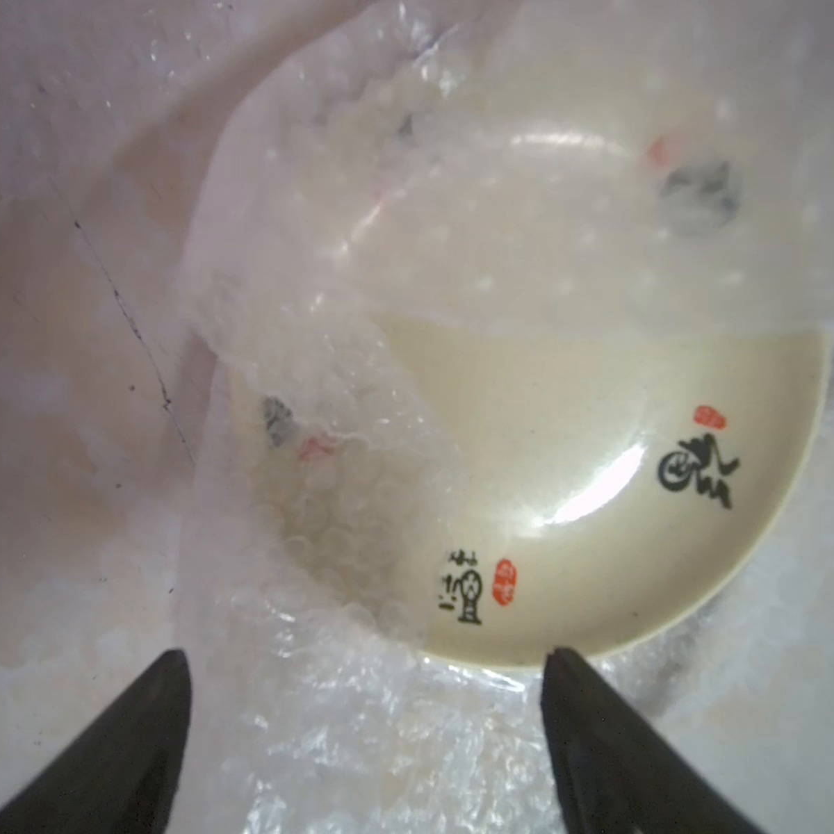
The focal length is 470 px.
Would moving the cream plate at 633,450 left or right bring it to the horizontal centre of the image? -> left
Advancing 5 inches: do the gripper fingertips pass the cream plate at 633,450? -> yes
Which vertical direction in image space increases the gripper's clearance from the cream plate at 633,450? -> down
